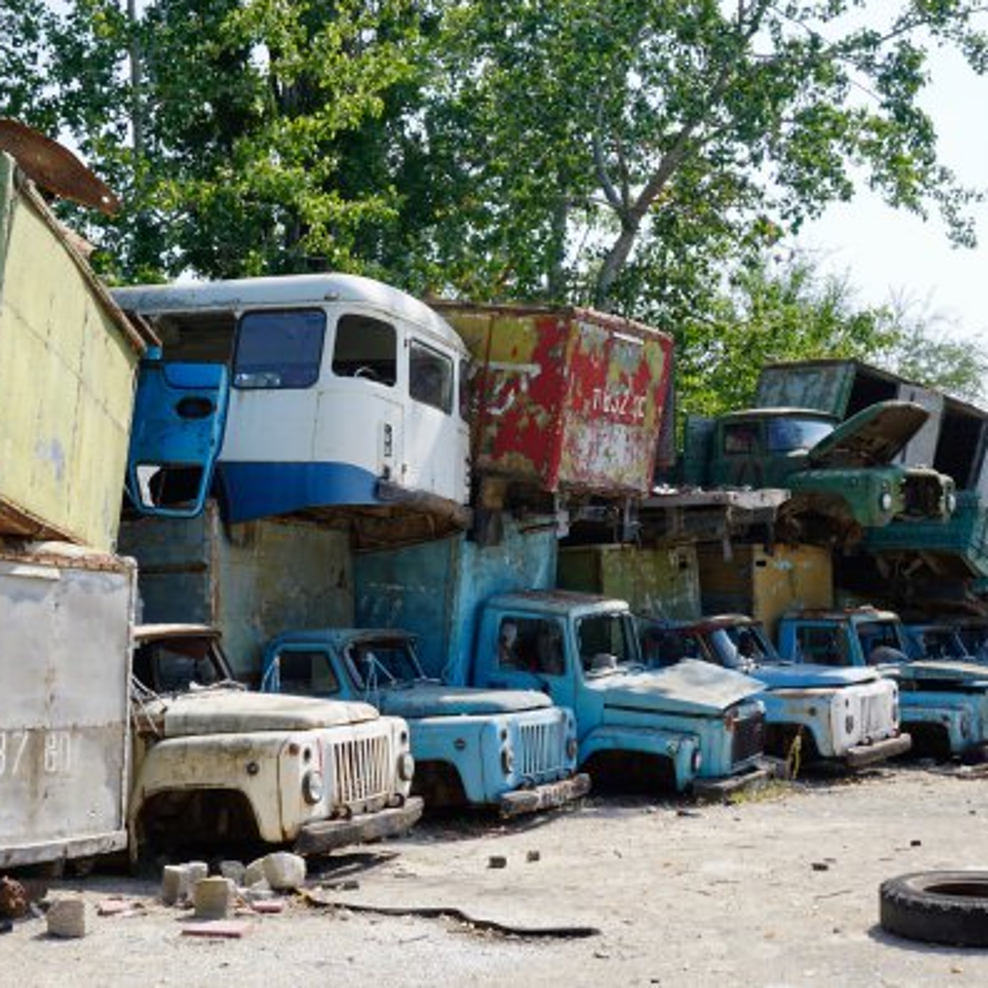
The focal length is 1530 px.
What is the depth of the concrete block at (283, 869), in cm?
839.8
